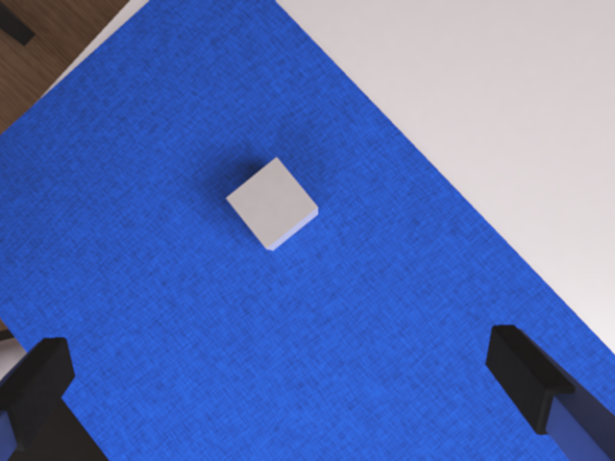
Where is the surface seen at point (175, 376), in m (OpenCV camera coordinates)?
(-0.130, 0.143, 0.403)

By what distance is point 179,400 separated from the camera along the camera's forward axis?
401 mm

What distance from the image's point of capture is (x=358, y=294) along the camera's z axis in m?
0.405

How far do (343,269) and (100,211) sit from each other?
9.95 inches

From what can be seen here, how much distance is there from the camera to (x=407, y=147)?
0.414m

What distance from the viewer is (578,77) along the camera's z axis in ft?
1.371

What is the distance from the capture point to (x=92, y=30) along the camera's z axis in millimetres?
1343

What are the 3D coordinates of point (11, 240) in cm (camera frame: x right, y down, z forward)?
(-30.8, 1.0, 41.6)

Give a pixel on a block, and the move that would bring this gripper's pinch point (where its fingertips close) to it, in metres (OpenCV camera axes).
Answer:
(273, 205), offset (-0.022, -0.053, 0.247)

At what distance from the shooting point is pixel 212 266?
410mm

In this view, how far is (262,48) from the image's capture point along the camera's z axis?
425 mm

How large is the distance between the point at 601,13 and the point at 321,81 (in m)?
0.275

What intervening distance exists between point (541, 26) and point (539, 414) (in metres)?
0.444

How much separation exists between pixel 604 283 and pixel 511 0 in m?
0.285

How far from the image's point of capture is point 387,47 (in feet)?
1.391

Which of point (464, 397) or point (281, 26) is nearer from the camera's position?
point (464, 397)
